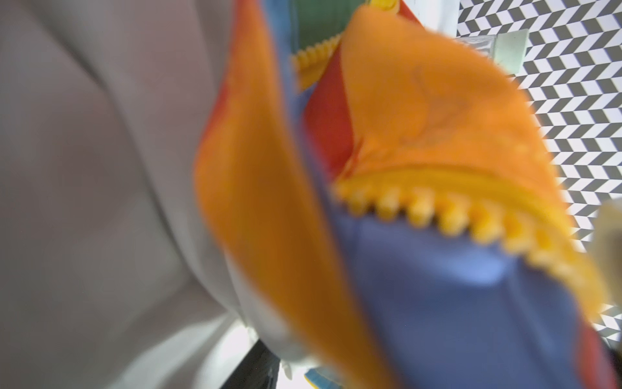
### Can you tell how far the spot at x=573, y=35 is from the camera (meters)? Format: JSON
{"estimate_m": 0.417}

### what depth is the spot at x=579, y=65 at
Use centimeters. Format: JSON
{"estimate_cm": 42.1}

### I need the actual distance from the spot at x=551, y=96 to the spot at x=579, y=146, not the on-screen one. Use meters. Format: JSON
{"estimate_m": 0.111}

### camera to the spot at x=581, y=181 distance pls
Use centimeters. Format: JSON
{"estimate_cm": 45.8}

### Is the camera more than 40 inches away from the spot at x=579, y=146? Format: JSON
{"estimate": false}

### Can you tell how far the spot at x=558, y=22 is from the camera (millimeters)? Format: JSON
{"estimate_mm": 426}

